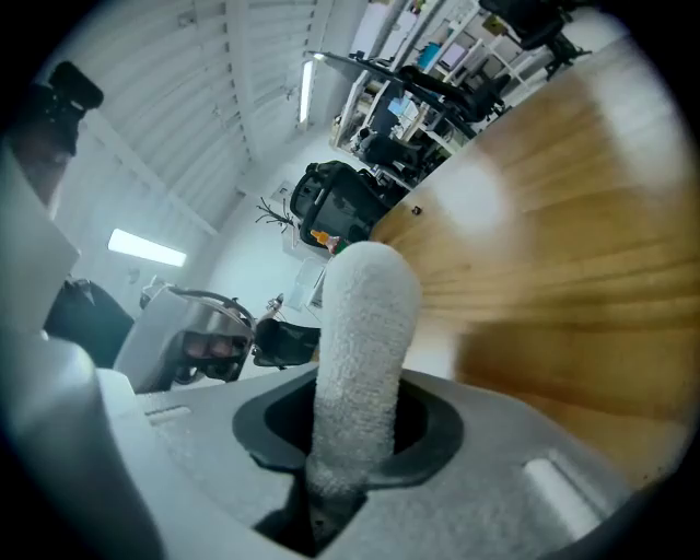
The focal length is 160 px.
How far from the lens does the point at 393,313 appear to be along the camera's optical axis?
71 mm

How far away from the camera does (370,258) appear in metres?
0.071

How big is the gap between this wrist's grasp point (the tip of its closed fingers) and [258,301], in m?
2.880

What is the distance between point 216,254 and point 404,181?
3.280 meters

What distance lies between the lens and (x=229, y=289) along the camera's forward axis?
241.9 cm

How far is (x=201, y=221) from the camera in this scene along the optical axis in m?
1.855

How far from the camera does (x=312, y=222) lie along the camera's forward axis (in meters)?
0.894

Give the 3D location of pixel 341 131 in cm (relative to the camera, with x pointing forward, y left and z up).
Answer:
(270.9, 20.0, 308.6)

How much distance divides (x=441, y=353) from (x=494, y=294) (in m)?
0.067

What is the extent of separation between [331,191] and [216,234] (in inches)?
106.25

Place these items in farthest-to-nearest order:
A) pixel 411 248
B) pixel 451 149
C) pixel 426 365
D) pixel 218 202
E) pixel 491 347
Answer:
pixel 218 202
pixel 451 149
pixel 411 248
pixel 426 365
pixel 491 347

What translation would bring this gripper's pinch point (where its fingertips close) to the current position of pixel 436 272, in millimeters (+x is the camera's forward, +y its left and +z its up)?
(80, -110, 64)

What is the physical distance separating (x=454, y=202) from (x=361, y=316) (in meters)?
0.241

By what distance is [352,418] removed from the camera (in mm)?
70

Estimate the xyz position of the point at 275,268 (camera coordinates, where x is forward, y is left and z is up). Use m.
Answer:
(2.626, 1.285, 0.220)

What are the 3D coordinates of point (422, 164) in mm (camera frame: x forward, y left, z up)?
(1767, -915, 1505)

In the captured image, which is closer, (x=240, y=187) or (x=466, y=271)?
(x=466, y=271)

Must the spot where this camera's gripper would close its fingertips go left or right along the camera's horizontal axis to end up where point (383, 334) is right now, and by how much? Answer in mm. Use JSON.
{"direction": "right", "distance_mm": 21}

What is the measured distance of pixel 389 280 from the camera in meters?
0.071

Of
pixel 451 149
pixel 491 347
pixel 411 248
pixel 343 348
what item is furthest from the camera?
pixel 451 149

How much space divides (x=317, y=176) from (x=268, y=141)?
300.4cm

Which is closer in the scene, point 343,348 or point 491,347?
point 343,348

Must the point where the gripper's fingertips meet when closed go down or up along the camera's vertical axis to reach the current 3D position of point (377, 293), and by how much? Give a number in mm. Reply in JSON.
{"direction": "up", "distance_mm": 48}

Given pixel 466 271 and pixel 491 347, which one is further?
pixel 466 271

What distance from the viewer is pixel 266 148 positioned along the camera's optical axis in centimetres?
250.3

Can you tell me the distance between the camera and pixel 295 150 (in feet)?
9.141

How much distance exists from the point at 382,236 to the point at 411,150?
196.6cm
